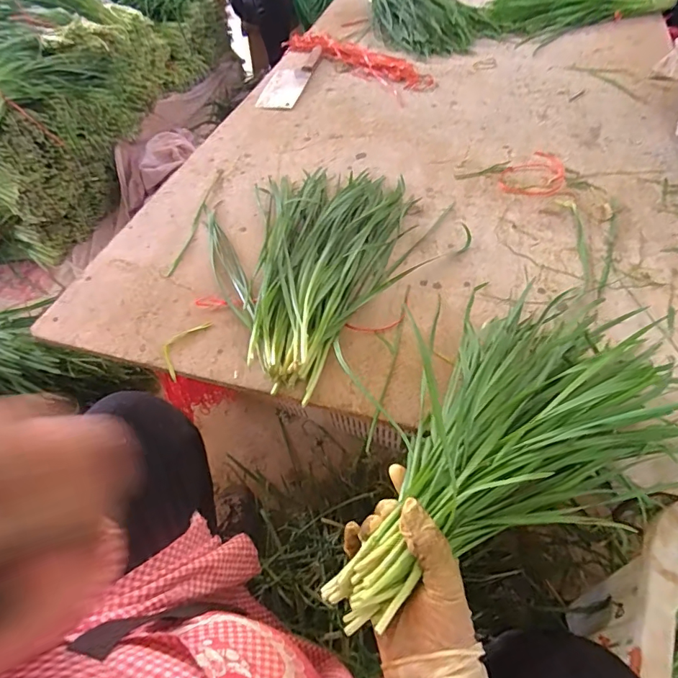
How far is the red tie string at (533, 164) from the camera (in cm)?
76.5
